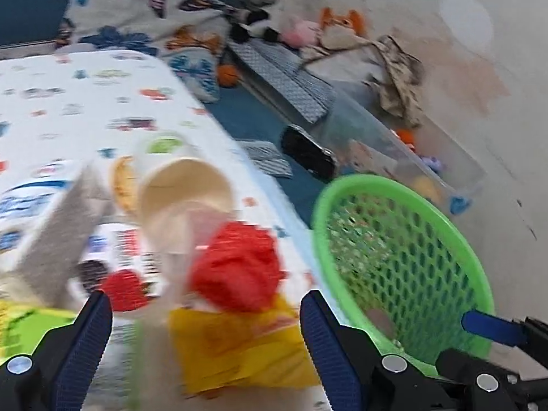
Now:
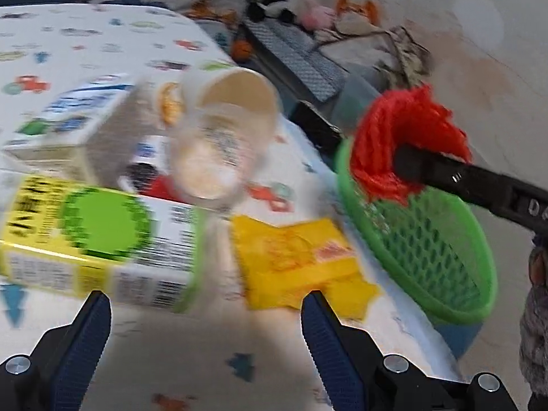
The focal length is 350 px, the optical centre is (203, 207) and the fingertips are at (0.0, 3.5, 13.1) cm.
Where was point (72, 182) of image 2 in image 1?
[14, 303]
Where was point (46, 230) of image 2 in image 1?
out of view
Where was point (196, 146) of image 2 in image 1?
[147, 236]
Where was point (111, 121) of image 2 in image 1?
[47, 233]
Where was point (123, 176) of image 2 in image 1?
[73, 279]
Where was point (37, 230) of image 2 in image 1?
out of view
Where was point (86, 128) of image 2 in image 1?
[20, 248]
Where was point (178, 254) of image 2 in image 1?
[115, 379]
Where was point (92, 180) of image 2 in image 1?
[33, 300]
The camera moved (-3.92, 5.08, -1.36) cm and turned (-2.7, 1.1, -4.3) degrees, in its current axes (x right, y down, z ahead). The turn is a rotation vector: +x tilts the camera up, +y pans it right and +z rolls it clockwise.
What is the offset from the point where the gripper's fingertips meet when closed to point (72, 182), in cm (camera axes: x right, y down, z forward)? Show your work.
Same point in image 1: (14, 303)
Lens distortion: too large to triangulate
Estimated depth ≈ 18.0 cm
Right of the camera ≈ -7.1 cm
Down from the camera ≈ -1.4 cm
From the fingertips = (right, down, depth) − fingertips = (-7.1, -1.4, 18.0) − (0.0, 3.5, 13.1) = (-7.1, -4.9, 4.9) cm
Between the fingers? no
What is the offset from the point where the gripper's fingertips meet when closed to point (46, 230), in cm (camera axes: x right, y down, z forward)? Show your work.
Same point in image 1: out of view, so can't triangulate
Estimated depth ≈ 15.5 cm
Right of the camera ≈ -7.5 cm
Down from the camera ≈ 1.1 cm
From the fingertips = (right, down, depth) − fingertips = (-7.5, 1.1, 15.5) − (0.0, 3.5, 13.1) = (-7.5, -2.4, 2.4) cm
Between the fingers? no
